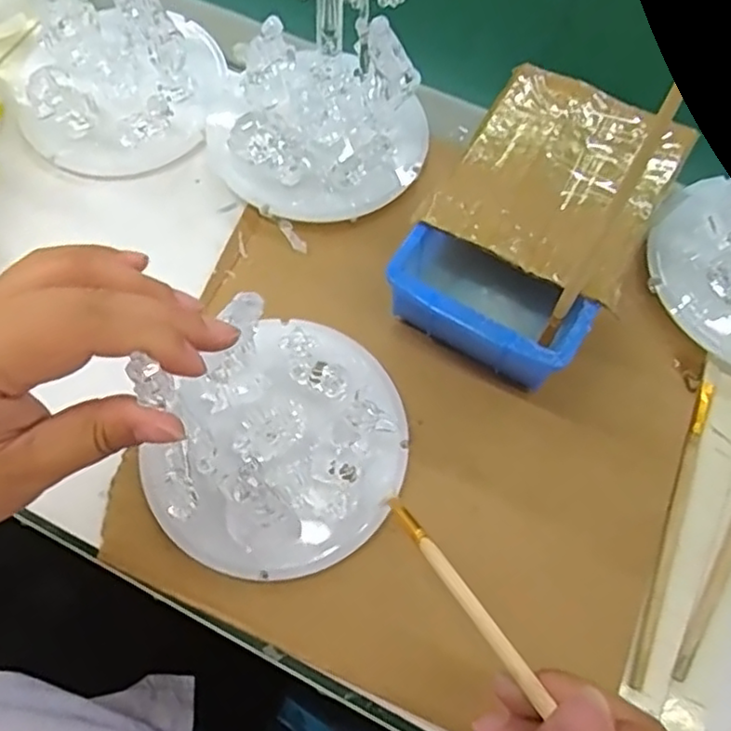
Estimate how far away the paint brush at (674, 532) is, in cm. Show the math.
Edges: (711, 381), (633, 688)
True span across the line of sight ≈ 15.3 cm
Span in pixels = sqrt((711 - 633)^2 + (688 - 381)^2) = 317 px
Focal length ≈ 660 px
Distance = focal length * true span / span in pixels = 660 * 15.3 / 317 = 31.9 cm
